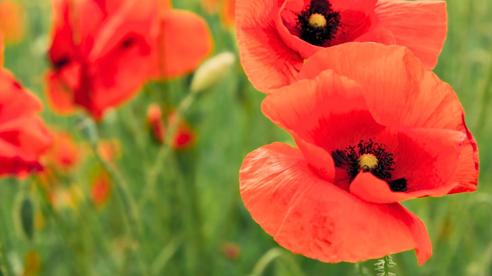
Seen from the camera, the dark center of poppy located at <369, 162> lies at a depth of 25.9 cm.
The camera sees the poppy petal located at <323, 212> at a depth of 23.2 cm.
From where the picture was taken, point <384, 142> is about 26.6 cm away.
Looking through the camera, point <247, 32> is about 25.9 cm away.
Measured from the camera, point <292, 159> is 25.1 cm away.
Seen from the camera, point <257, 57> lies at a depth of 26.0 cm.
